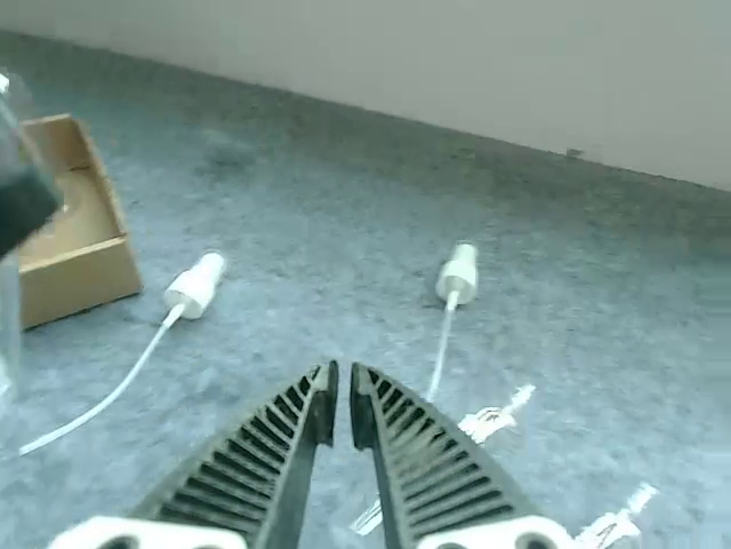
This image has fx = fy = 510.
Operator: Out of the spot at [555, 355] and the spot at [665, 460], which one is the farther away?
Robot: spot at [555, 355]
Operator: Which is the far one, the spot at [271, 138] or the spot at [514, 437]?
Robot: spot at [271, 138]
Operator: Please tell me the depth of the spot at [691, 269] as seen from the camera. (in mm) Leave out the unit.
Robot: 347
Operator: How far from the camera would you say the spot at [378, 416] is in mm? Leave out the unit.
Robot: 103
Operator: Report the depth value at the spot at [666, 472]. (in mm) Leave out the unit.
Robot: 246
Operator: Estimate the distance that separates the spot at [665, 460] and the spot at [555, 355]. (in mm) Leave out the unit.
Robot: 72
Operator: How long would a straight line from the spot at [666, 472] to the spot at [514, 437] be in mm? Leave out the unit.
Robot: 72
